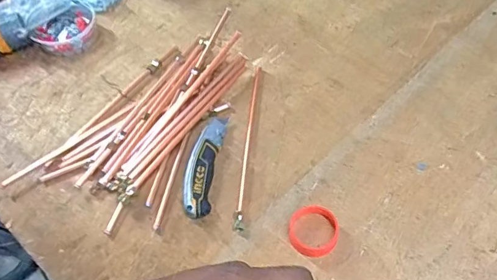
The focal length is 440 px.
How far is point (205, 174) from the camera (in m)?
0.639
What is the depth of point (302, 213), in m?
0.590
